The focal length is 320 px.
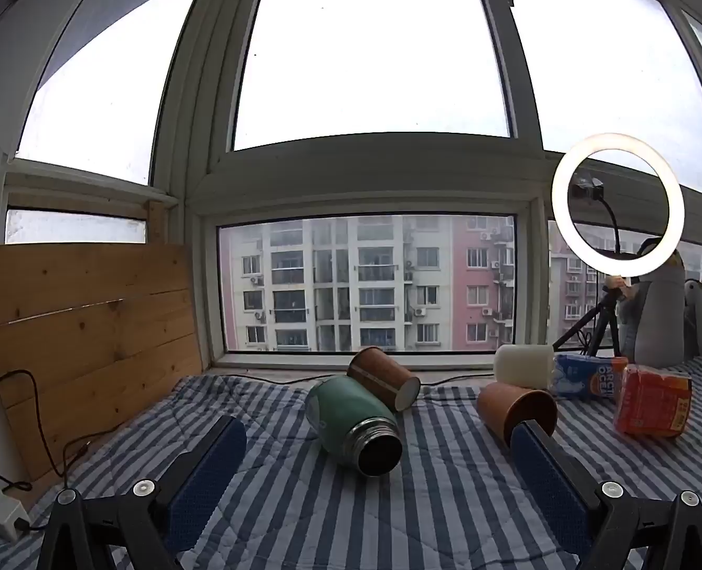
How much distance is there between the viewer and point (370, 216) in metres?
0.65

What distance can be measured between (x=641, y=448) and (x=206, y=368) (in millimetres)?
782

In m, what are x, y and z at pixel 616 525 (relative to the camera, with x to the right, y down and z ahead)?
(0.057, 0.051, 0.037)

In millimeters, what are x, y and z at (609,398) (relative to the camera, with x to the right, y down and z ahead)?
(389, 161, 349)

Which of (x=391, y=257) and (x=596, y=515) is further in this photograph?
(x=391, y=257)

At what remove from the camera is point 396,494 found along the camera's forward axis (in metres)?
0.24

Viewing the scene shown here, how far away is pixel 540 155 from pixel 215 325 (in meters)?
0.78

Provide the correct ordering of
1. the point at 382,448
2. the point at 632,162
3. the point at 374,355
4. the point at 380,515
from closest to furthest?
the point at 380,515 → the point at 382,448 → the point at 374,355 → the point at 632,162

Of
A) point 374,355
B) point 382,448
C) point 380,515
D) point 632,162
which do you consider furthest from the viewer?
point 632,162

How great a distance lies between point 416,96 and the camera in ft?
1.91

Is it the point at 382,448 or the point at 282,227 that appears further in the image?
the point at 282,227

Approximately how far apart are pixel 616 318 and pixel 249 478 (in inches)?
26.08

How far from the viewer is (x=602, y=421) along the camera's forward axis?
29.7 centimetres

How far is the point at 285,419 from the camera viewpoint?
0.39 meters

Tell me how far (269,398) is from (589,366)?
482 mm

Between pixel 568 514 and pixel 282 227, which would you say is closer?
pixel 568 514

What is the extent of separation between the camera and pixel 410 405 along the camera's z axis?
41.8cm

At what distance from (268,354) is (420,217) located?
0.43m

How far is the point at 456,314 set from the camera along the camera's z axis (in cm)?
64.1

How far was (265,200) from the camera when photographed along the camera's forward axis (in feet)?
2.01

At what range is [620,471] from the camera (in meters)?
0.19

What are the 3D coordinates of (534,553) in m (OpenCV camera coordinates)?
(0.126, 0.185, 0.138)

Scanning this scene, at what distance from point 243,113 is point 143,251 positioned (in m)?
0.38
